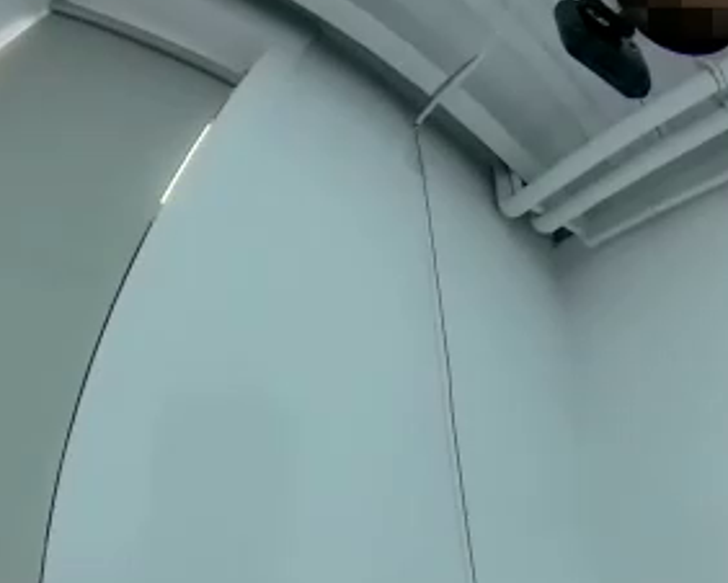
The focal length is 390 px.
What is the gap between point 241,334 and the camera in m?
0.744

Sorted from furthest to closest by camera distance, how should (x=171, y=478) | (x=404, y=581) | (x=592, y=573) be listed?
(x=592, y=573) → (x=404, y=581) → (x=171, y=478)

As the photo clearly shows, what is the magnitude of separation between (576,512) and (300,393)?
41.86 inches

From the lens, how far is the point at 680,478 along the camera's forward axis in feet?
3.091

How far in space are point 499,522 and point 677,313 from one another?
1136mm

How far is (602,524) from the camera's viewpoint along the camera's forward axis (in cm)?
106.3

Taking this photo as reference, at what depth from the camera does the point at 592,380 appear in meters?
1.428

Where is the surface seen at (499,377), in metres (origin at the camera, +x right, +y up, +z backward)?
(0.421, -0.257, -1.145)

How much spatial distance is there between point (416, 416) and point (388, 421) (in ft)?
0.289

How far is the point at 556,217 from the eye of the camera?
168.7 centimetres

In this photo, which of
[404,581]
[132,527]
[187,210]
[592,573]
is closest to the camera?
[132,527]

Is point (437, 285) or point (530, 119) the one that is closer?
point (437, 285)

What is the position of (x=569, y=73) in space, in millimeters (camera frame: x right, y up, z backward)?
(810, 978, -1517)

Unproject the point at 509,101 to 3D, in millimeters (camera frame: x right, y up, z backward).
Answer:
(603, 868, -1670)

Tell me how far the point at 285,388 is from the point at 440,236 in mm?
818

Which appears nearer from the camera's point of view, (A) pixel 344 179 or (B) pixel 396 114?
(A) pixel 344 179

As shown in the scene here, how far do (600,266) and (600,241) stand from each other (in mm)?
133

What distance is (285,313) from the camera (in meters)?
0.824

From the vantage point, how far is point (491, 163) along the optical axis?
1936 mm

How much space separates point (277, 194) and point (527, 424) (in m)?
0.987

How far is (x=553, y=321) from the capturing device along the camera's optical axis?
158.5cm

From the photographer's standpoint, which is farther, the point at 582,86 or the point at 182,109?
the point at 582,86

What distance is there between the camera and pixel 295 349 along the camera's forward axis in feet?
2.598
